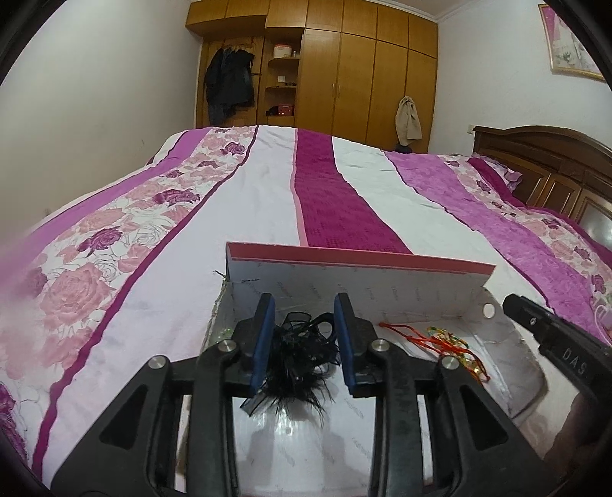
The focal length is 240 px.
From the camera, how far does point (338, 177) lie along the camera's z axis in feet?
2.592

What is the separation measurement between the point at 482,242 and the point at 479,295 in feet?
0.995

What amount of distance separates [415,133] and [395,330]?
8.516 feet

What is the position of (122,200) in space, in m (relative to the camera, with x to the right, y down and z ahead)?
(-0.426, -0.103, 0.432)

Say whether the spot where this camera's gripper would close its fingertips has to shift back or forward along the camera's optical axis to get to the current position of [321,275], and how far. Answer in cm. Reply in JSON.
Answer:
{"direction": "forward", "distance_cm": 5.7}

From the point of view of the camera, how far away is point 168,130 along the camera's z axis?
2.033 meters

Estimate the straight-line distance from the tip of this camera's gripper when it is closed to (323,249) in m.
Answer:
0.056

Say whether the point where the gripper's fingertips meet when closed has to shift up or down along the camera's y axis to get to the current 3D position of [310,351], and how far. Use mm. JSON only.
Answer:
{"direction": "down", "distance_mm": 38}

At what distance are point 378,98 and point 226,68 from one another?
183.4cm

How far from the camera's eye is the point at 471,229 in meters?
0.482

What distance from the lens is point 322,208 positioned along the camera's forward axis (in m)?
0.477

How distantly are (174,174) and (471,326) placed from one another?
0.779 meters

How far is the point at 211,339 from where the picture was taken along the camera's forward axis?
13.5 cm

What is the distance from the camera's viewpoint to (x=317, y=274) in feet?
0.612

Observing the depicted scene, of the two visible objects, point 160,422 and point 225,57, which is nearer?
point 160,422

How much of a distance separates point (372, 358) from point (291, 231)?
0.314 m

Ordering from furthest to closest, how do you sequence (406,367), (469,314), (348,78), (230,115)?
(230,115)
(348,78)
(469,314)
(406,367)

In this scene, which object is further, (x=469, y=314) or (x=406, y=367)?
(x=469, y=314)

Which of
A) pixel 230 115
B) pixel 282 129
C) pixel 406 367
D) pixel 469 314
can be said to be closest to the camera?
pixel 406 367

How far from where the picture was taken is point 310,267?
182mm

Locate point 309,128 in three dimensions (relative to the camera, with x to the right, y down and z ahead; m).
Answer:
(0.075, -1.205, 2.242)

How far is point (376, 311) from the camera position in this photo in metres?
0.214

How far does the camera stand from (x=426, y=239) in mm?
403

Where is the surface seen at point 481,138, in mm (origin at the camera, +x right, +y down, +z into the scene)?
(1445, -848, 1335)

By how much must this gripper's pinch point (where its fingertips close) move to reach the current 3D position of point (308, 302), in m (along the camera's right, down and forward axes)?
(0.006, 0.016, 0.072)

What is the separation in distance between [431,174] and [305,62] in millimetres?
1886

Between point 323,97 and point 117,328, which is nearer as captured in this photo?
point 117,328
